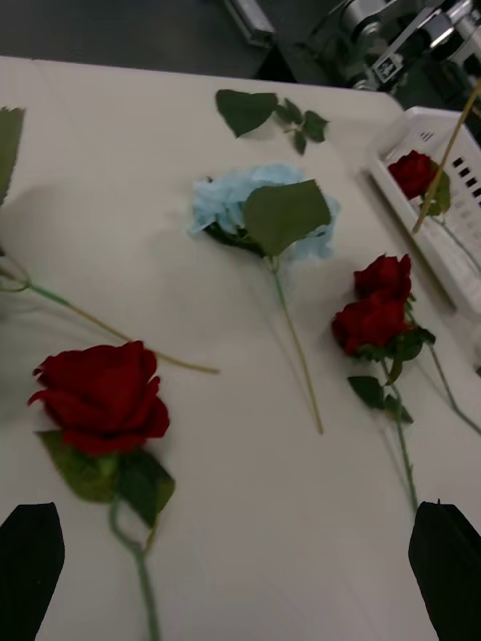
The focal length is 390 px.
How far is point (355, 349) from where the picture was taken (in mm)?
452

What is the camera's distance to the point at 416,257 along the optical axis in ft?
2.246

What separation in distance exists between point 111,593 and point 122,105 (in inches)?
18.37

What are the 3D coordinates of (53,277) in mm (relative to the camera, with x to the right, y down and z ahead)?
(-150, -35, 319)

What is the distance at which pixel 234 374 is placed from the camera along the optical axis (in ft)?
1.238

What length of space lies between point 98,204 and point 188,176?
0.126m

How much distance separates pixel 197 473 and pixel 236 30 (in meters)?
2.763

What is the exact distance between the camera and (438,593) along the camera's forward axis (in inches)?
3.49

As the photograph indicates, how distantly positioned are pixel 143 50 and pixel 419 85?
3.472m

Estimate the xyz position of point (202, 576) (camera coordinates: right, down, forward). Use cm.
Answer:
(-2.6, 18.9, 28.7)

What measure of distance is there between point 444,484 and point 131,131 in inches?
21.97

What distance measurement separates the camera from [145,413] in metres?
0.257

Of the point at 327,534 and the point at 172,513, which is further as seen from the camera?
the point at 327,534

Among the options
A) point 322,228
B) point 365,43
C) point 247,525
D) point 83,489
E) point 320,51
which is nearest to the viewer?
point 83,489

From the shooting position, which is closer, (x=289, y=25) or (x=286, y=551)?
(x=286, y=551)

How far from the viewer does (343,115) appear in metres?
0.765

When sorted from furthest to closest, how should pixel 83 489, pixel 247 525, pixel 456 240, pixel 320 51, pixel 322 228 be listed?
1. pixel 320 51
2. pixel 456 240
3. pixel 322 228
4. pixel 247 525
5. pixel 83 489

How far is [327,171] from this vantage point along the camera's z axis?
2.088 ft

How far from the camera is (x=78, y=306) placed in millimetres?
319

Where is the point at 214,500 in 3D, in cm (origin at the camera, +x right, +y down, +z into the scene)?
(-1.9, 14.5, 31.6)

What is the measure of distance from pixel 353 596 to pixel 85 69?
1.973 feet

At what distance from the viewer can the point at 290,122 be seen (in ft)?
2.058

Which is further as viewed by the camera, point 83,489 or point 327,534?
point 327,534
